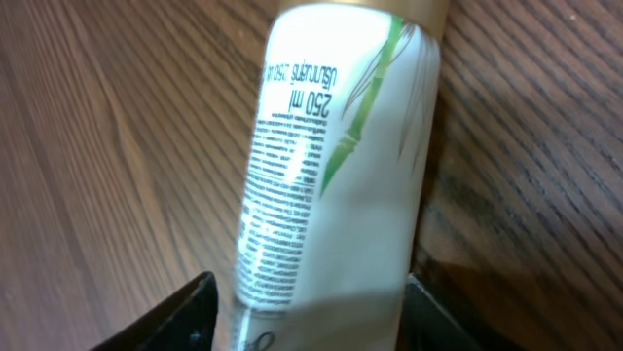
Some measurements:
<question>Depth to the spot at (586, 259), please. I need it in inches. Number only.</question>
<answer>3.5</answer>
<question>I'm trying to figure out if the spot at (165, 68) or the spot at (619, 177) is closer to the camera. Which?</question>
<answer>spot at (619, 177)</answer>
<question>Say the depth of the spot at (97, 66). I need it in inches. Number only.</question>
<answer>7.2</answer>
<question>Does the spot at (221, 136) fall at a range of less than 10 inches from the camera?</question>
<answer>yes</answer>
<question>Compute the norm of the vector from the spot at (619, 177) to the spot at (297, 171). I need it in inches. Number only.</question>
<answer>3.5</answer>
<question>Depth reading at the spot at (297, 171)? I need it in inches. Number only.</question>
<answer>2.9</answer>
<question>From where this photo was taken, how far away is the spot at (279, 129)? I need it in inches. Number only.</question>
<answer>3.0</answer>
